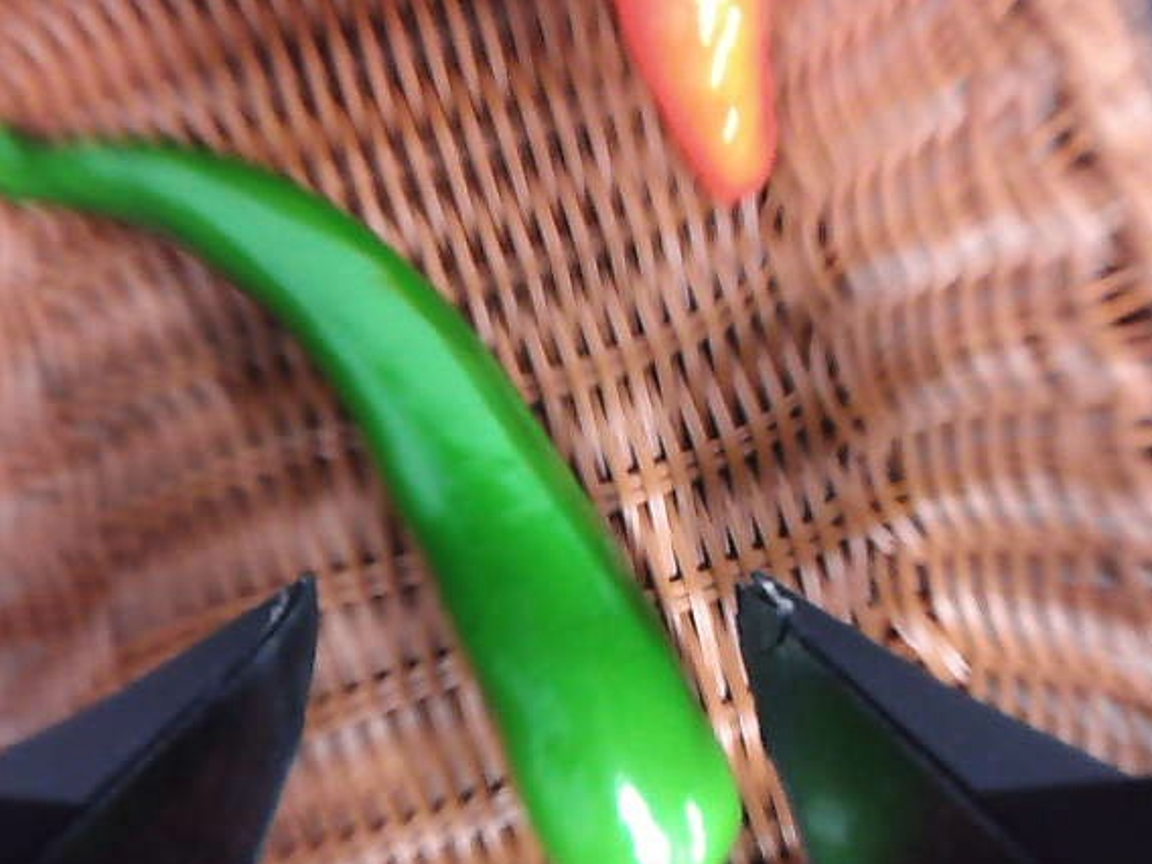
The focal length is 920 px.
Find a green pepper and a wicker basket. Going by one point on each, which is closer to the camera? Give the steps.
Green pepper: pixel (619, 763), depth ≈ 13.0 cm
Wicker basket: pixel (875, 384), depth ≈ 16.2 cm
Compare the depths: 13.0 < 16.2
Answer: green pepper
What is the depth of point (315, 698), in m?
0.162
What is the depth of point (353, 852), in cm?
16.0
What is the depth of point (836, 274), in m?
0.163
